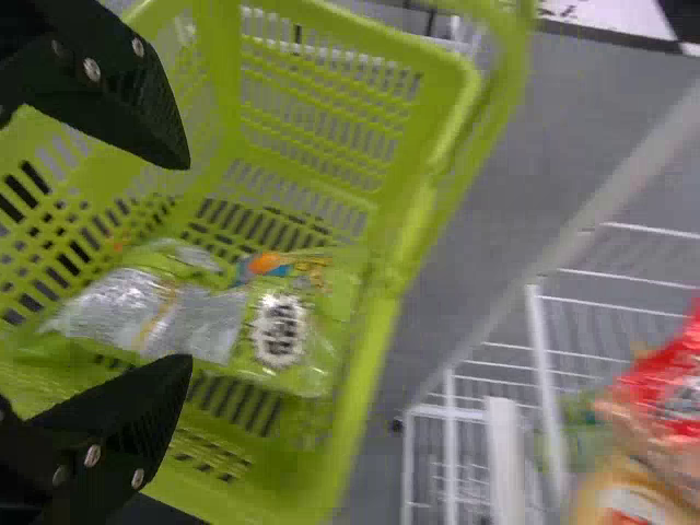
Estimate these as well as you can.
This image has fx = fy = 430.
The actual distance between the surface at (139, 463) and the surface at (165, 423) is close to 1.6 centimeters.
The camera depth at the surface at (139, 463) is 12.4 centimeters.
The camera is separated from the surface at (121, 445) by 11.8 centimeters.
The surface at (165, 423) has a depth from the camera of 13.8 centimeters.
